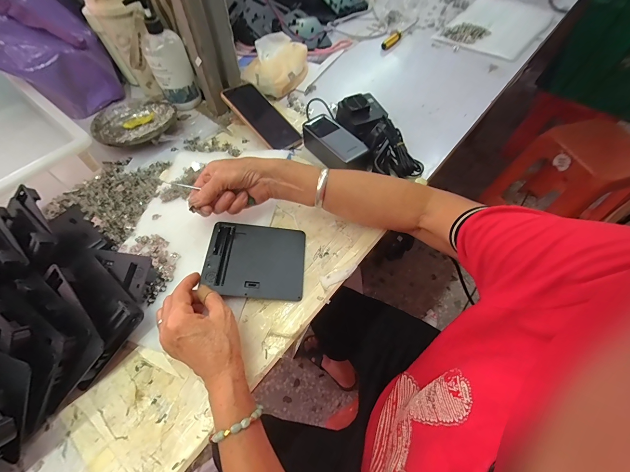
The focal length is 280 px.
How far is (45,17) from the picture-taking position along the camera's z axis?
1.757 feet

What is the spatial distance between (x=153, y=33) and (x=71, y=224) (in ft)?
1.17

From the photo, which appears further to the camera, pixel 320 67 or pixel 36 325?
pixel 320 67

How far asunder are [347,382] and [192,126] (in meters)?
0.86

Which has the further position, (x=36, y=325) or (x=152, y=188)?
(x=152, y=188)

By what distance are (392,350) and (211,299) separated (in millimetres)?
431

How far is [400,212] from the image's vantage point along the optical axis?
378 millimetres

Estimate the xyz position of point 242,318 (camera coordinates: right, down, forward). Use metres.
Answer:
(-0.095, 0.108, 0.371)

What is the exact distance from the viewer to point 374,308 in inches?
25.74

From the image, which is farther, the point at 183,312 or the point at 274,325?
the point at 274,325

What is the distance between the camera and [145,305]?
371 mm

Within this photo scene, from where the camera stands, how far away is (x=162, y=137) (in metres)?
0.52

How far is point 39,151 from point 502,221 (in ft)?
2.95

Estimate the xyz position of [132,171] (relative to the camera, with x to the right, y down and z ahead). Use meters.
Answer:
(-0.323, -0.114, 0.503)

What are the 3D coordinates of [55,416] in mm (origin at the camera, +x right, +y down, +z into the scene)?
(-288, 200, 315)

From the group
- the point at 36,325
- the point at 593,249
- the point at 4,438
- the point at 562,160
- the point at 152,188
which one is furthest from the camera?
the point at 562,160

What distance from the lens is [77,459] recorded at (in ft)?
0.97

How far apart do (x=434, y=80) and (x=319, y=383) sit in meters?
1.02

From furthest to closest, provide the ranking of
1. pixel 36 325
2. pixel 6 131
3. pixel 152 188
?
pixel 6 131 > pixel 152 188 > pixel 36 325

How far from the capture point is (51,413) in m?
0.32

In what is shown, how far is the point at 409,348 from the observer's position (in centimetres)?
59.3

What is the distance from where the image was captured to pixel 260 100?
1.817 ft

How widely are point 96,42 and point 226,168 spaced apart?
50.7cm
